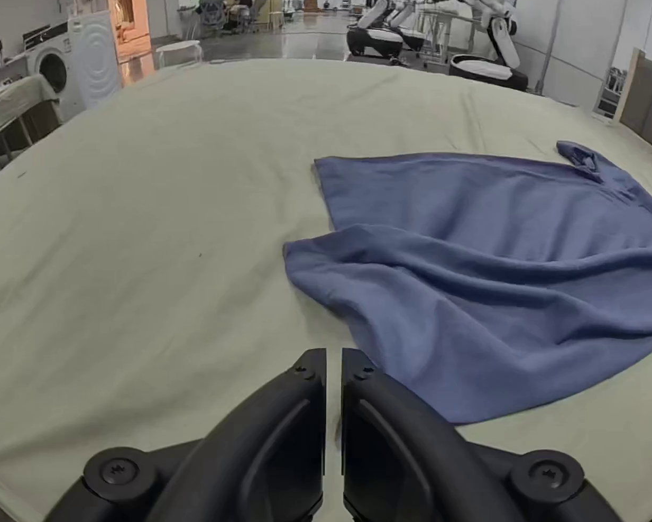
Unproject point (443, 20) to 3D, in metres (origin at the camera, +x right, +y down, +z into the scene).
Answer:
(1.580, -3.172, 2.927)

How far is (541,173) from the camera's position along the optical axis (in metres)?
0.361

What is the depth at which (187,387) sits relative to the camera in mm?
162

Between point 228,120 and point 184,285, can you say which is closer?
point 184,285

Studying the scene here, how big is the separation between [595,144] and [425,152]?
23.37 inches

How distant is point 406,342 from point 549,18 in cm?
412.3

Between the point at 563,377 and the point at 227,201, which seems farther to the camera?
the point at 227,201

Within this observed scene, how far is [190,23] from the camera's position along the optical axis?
188.72 inches

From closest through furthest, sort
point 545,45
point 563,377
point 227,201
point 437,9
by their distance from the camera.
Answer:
point 563,377, point 227,201, point 545,45, point 437,9

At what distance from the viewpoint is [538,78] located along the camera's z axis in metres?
2.533

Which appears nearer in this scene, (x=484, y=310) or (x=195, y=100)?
(x=484, y=310)

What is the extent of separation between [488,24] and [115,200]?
2942 mm

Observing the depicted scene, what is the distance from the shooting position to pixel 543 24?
2.116m

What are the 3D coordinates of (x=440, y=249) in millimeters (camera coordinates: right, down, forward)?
(93, -8, 234)

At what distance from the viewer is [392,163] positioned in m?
0.349

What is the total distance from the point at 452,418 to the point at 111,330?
0.235 m

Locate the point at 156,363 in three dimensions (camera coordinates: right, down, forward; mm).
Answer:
(-109, 69, 170)

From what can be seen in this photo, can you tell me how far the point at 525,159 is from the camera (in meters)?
0.385

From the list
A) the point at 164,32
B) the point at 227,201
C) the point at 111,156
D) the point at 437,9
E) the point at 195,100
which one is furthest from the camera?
the point at 164,32

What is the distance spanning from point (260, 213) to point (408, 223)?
5.45 inches

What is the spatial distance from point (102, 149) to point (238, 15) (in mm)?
7119

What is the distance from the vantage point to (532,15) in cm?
223.8

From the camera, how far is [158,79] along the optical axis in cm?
72.0
